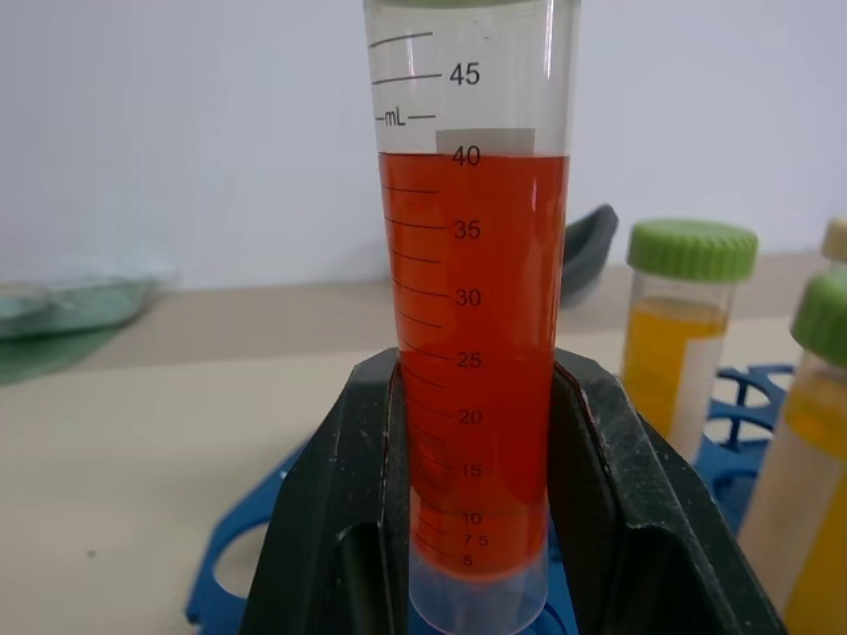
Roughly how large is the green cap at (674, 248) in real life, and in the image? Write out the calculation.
Real span ≈ 3.4 cm
Opposite edges: (628, 245), (755, 255)
Span in pixels = sqrt((755 - 628)^2 + (255 - 245)^2) = 127 px
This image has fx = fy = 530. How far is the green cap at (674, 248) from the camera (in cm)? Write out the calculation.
Depth = focal length * real span / span in pixels = 530 * 3.4 / 127 = 14.2 cm
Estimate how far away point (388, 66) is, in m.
0.067
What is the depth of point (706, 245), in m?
0.145
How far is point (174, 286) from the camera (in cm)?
53.2
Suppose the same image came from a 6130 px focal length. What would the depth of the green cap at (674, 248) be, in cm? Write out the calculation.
Depth = focal length * real span / span in pixels = 6130 * 3.4 / 127 = 164.1 cm
